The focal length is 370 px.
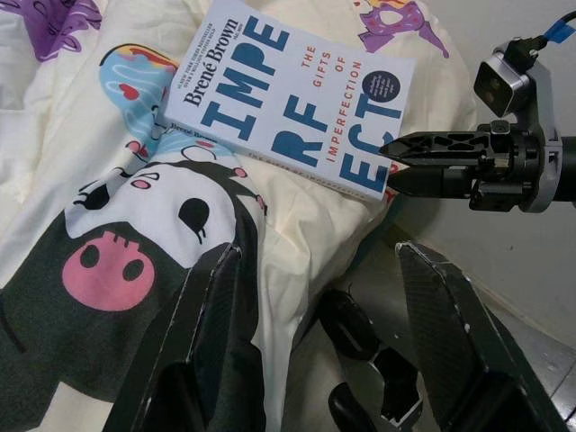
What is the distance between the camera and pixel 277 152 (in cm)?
29.3

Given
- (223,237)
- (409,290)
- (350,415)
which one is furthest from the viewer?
(350,415)

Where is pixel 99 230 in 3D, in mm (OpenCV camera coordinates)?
(-91, 8, 173)

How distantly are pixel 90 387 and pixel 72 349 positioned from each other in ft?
0.05

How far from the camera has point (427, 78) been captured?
0.43m

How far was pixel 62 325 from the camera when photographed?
0.14 metres

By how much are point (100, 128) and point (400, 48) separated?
13.90 inches

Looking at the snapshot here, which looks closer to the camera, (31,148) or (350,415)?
(31,148)

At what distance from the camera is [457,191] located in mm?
286

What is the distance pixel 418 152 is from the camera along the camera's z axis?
285 millimetres

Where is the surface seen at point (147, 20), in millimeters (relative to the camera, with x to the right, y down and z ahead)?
(-124, -167, 314)

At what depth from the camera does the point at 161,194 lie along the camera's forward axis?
0.648 ft

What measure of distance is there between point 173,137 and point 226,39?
0.427 ft

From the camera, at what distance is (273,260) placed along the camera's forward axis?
0.782 ft

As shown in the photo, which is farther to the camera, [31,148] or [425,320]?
[31,148]

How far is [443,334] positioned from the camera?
81 mm

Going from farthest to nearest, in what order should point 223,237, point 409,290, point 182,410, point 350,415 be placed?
point 350,415, point 223,237, point 409,290, point 182,410

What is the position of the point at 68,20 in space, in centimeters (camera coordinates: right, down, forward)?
(-19.3, -16.8, 31.7)

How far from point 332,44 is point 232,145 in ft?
0.57

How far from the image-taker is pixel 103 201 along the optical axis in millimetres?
188

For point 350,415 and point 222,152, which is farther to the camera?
point 350,415

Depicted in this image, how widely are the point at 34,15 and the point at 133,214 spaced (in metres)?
0.23

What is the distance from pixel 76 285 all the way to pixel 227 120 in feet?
0.57
